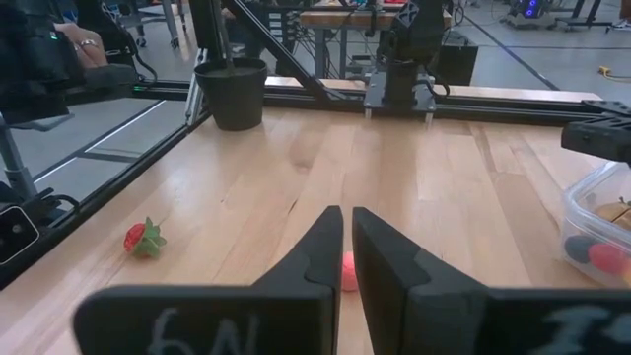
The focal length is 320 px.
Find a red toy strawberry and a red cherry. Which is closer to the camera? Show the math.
Red toy strawberry: at (143, 243), depth ~ 30.5 cm
Red cherry: at (607, 257), depth ~ 26.1 cm
Compare the depths: 26.1 < 30.5
Closer: red cherry
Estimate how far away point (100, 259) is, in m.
0.323
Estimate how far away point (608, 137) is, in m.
0.222
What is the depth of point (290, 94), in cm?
64.3
